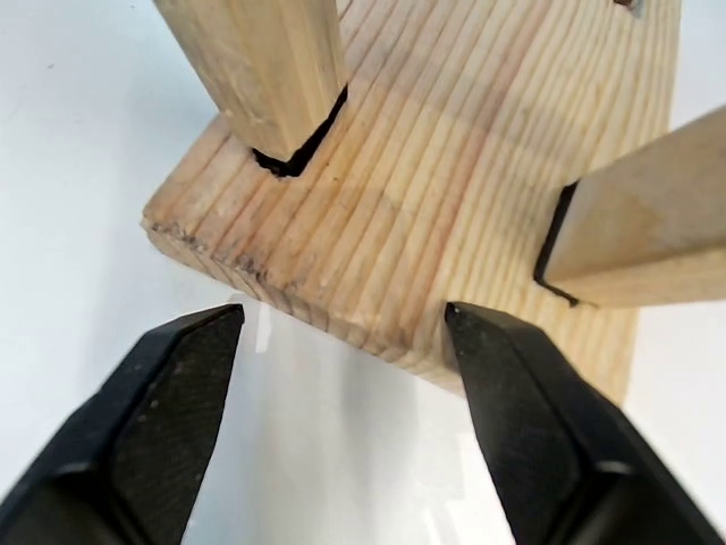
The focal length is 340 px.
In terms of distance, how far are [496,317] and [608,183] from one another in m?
0.061

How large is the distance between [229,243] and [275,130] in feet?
0.108

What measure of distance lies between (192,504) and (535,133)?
0.155m

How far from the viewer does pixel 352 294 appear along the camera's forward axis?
10.1cm

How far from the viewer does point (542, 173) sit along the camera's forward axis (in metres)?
0.124

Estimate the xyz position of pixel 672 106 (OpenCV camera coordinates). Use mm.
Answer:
(140, -82, 151)

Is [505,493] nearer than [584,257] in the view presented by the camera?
Yes

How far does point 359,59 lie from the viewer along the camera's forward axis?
0.123 m

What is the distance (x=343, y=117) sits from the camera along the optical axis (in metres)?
0.116

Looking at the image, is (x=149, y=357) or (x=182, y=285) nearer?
(x=149, y=357)

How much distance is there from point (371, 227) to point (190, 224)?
52 millimetres

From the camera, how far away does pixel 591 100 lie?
139 millimetres

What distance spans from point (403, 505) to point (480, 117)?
5.24 inches

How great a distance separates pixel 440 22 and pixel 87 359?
172 millimetres

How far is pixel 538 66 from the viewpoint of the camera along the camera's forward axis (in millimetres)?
138

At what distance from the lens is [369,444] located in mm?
108

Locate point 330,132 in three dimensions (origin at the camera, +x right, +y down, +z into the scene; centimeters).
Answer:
(-0.9, -5.3, 11.3)

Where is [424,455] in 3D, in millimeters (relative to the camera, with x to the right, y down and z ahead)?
(21, 51, 108)

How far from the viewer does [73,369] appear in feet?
0.338

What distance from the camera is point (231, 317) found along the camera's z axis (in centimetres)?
9.4

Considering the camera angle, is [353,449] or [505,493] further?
[353,449]
